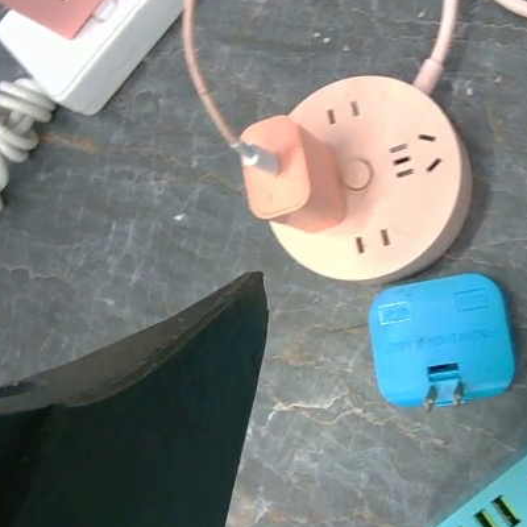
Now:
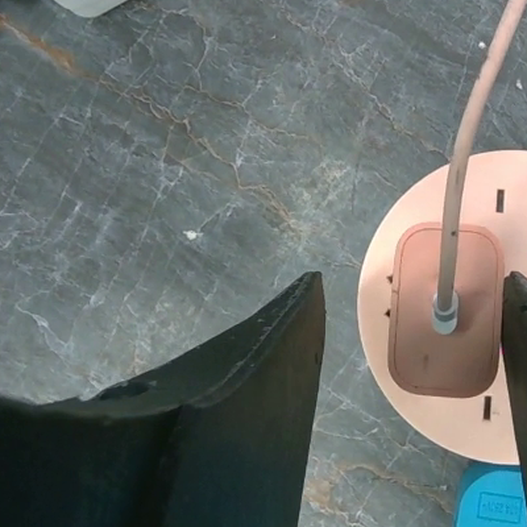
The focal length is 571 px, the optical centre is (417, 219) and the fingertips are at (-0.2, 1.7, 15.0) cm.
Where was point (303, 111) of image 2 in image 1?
[224, 118]
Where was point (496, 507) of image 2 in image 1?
[389, 313]
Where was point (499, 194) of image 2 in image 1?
[330, 113]
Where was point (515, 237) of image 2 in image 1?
[345, 135]
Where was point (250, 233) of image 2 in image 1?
[212, 203]
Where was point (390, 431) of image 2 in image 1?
[326, 297]
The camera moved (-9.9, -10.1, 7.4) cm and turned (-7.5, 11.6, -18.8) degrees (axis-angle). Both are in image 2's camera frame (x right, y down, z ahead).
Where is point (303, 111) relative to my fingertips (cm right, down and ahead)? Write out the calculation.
Same point in image 1: (224, 118)
Lens distortion: small
Corrected for the turn = (224, 118) rotated by (7.5, -11.6, 18.8) degrees = (138, -59)
Shift in y = -59 - 111 = -170 px
Pixels from centre = -59 - 219 = -278 px
Depth = (focal length * move down - pixels from centre * move ahead) / shift = (571 * (-10.1) - (-278) * 7.4) / (-170) = (-5767.1 - (-2057.2)) / (-170) = -3709.9 / (-170) = 21.8 cm
Right of the camera = (x - centre x) * depth / focal length = (303 - 417) * 21.8 / 571 = -4.4 cm
Down from the camera = (y - centre y) * depth / focal length = (111 - 219) * 21.8 / 571 = -4.1 cm
Offset = (right, down, depth) - fingertips = (-4.4, -4.1, 21.8) - (-0.2, 1.7, 15.0) = (-4.2, -5.8, 6.8) cm
Between the fingers? no
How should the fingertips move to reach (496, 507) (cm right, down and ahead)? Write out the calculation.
Same point in image 1: (389, 313)
Lens distortion: small
Corrected for the turn = (389, 313) rotated by (7.5, -11.6, 18.8) degrees = (256, 207)
Shift in y = 207 - 507 = -300 px
Pixels from centre = 207 - 219 = -12 px
Depth = (focal length * move down - pixels from centre * move ahead) / shift = (571 * (-10.1) - (-12) * 7.4) / (-300) = (-5767.1 - (-88.8)) / (-300) = -5678.3 / (-300) = 18.9 cm
Right of the camera = (x - centre x) * depth / focal length = (496 - 417) * 18.9 / 571 = 2.6 cm
Down from the camera = (y - centre y) * depth / focal length = (507 - 219) * 18.9 / 571 = 9.5 cm
Offset = (right, down, depth) - fingertips = (2.6, 9.5, 18.9) - (-0.2, 1.7, 15.0) = (2.8, 7.8, 3.9) cm
Between the fingers? no
